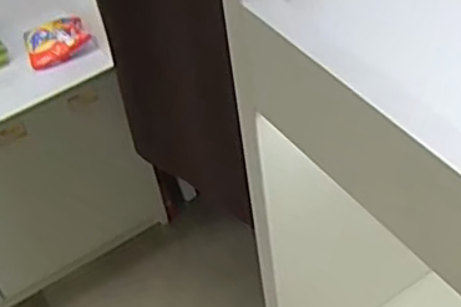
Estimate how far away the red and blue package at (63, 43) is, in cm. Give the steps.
Endpoints: (28, 59), (91, 33)
Actual span: about 14.3 cm
Span in the image = sqrt((91 - 28)^2 + (59 - 33)^2) = 68 px
Focal length: about 700 px
Distance from the camera = focal length * actual span / span in the image = 700 * 14.3 / 68 = 147.2 cm
